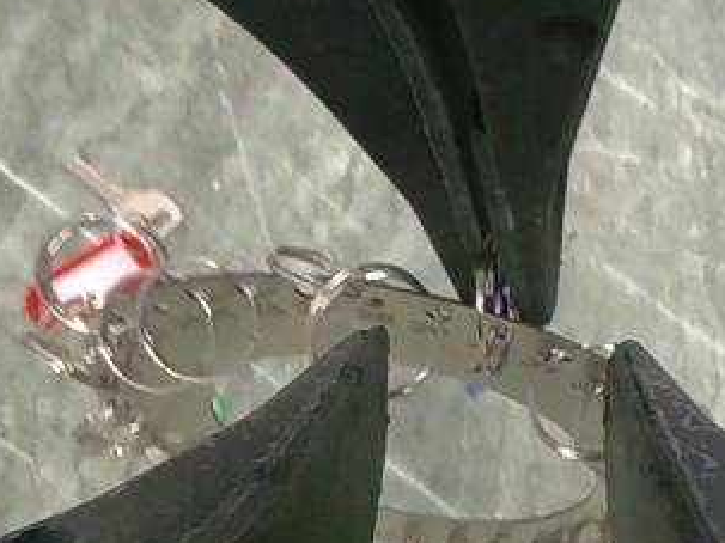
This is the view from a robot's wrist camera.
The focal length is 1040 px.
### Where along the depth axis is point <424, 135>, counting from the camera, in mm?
Around 138 millimeters.

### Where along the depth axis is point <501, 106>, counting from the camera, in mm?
Around 128 millimeters.

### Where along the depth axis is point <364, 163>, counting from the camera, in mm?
Around 447 millimeters.

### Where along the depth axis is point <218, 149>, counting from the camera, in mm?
Around 444 millimeters.

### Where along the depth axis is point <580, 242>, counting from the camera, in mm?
Around 440 millimeters.

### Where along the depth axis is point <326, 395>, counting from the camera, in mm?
Around 118 millimeters.

